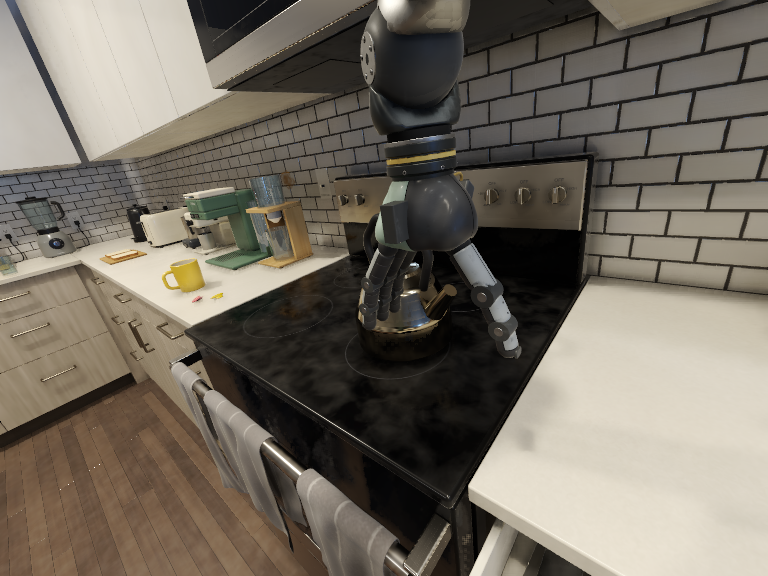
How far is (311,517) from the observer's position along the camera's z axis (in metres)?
0.465

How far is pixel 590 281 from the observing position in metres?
0.752

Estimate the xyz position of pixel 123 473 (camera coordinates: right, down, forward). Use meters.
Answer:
(-1.266, 0.901, 1.580)

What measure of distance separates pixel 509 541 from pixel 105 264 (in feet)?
6.911

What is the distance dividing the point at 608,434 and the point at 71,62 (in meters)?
2.482

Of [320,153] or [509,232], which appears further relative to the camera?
[320,153]

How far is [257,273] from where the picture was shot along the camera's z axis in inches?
46.20

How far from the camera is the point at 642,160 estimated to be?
63.9 centimetres

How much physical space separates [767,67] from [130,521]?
7.435 feet

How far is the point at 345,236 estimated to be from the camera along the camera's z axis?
1295mm

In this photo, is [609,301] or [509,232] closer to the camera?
[609,301]

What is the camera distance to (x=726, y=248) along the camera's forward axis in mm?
611

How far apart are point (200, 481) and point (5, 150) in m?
2.143

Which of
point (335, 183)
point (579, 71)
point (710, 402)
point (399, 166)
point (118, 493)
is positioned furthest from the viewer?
point (118, 493)

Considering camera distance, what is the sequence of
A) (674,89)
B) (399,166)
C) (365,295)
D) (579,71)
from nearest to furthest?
(399,166), (365,295), (674,89), (579,71)

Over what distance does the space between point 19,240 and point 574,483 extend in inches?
127.06

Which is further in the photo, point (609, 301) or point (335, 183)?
point (335, 183)

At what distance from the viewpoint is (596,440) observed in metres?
0.380

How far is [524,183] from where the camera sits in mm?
715

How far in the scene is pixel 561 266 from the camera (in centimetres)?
74.5

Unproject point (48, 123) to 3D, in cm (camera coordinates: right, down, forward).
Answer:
(-201.1, -98.6, 194.9)

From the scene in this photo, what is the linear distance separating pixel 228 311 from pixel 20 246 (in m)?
2.391

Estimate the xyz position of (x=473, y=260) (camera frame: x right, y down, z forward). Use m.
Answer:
(0.075, -0.023, 0.274)
